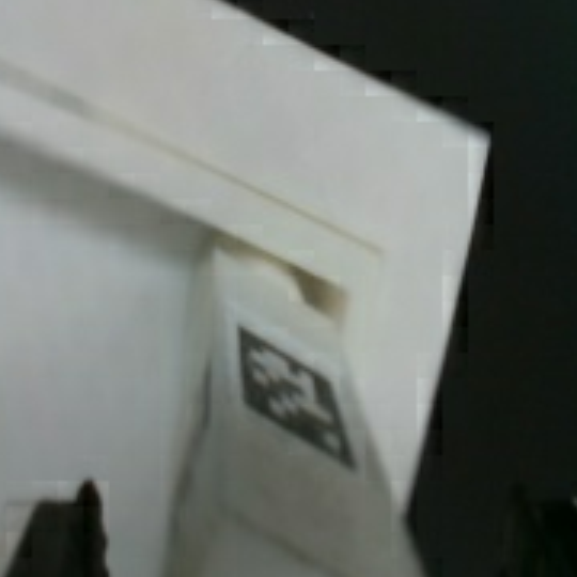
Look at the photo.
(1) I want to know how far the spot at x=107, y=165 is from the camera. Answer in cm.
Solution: 11.2
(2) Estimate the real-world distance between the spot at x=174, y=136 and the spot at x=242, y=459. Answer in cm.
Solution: 5.7
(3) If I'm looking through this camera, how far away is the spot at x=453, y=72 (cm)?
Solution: 14.8
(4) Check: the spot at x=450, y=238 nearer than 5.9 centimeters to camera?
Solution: No.
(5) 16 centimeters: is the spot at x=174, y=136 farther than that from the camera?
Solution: No.
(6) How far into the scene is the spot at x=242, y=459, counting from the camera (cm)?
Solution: 7.0
